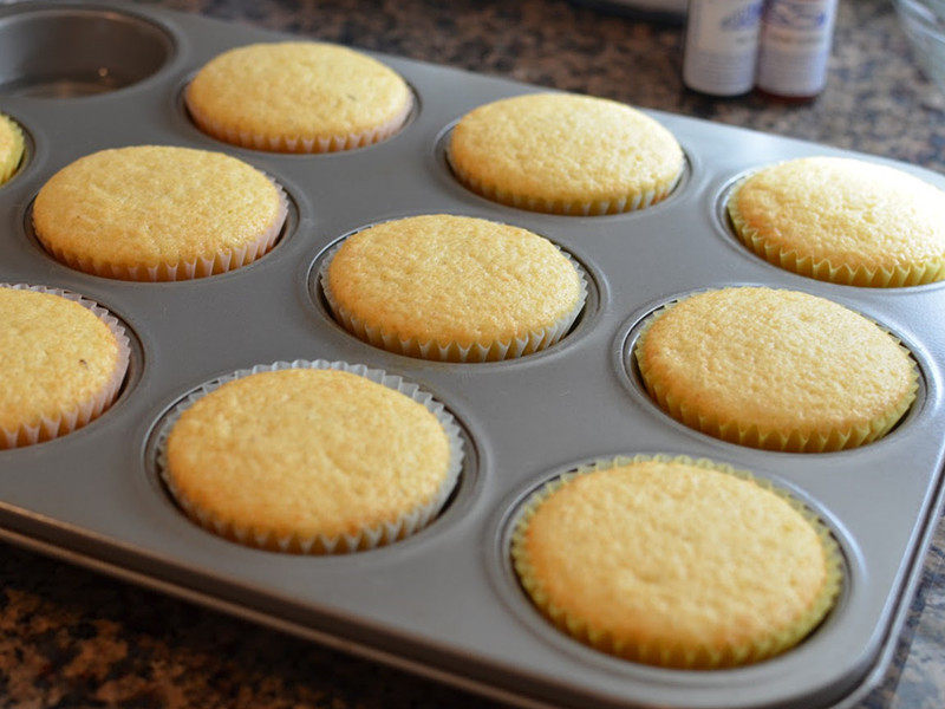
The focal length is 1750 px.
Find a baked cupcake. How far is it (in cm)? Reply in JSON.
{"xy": [675, 563], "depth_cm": 36.8}
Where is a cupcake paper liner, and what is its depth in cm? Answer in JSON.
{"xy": [659, 649], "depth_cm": 35.5}
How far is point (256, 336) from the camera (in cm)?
43.7
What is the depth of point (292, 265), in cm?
46.4
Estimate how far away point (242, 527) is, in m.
0.379
